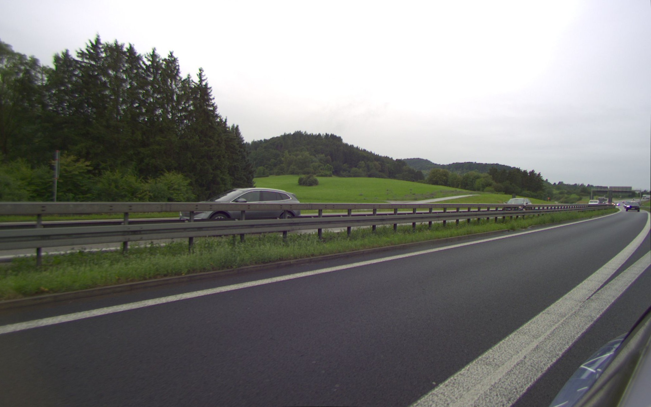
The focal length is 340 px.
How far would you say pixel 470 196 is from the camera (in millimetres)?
70192

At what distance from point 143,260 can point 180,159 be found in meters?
40.6

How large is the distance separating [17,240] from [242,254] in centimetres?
390

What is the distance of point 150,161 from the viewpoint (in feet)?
132

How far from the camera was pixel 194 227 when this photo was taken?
7394mm

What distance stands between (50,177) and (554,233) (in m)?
35.8

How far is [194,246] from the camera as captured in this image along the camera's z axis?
26.6ft

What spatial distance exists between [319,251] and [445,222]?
30.1 ft

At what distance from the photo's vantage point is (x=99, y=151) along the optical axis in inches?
1627

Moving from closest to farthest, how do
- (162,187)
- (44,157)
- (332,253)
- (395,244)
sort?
(332,253)
(395,244)
(162,187)
(44,157)

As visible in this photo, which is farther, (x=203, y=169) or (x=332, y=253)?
(x=203, y=169)

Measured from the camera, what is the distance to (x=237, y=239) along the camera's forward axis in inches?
340

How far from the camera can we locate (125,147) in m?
42.1

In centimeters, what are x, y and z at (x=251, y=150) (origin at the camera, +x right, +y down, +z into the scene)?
(-1618, -1093, 7812)

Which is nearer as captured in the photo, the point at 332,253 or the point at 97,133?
the point at 332,253

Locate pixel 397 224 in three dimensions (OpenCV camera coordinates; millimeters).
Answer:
(3386, 1057, 14910)

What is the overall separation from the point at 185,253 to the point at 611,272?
9.04 meters

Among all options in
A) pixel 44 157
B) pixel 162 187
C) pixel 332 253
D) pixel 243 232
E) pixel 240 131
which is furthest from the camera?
pixel 240 131

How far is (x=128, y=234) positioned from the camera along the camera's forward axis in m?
6.48

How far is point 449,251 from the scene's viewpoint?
32.6ft

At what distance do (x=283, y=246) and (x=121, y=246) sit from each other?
12.3 feet

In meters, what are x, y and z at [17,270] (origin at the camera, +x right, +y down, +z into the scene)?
(-5.11, 1.15, 5.67)

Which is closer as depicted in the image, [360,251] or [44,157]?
[360,251]
